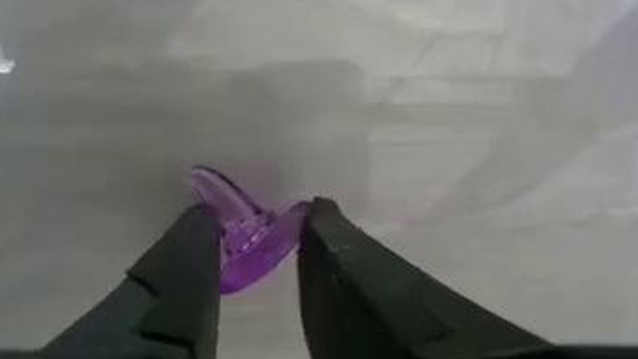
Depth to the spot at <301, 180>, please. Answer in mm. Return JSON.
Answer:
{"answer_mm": 111}
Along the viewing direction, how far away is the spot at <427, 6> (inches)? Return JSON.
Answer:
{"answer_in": 4.4}
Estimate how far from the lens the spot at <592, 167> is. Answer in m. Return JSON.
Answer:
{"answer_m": 0.139}
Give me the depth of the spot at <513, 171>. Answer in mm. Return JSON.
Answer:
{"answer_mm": 131}
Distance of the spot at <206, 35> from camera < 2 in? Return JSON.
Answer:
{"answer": false}
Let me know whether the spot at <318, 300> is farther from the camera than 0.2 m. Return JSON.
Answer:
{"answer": false}
